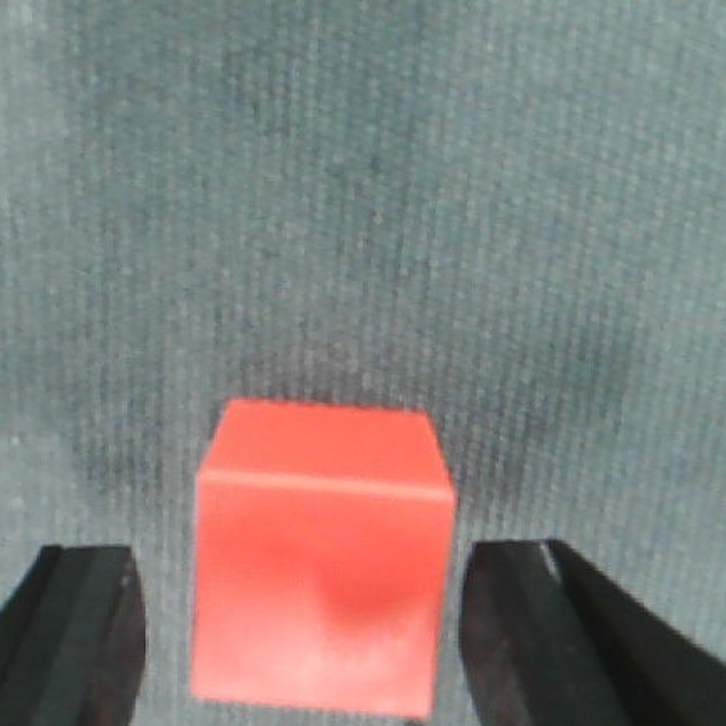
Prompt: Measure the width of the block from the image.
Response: 0.032 metres.

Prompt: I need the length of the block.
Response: 0.045 metres.

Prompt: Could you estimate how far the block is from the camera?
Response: 0.105 metres.

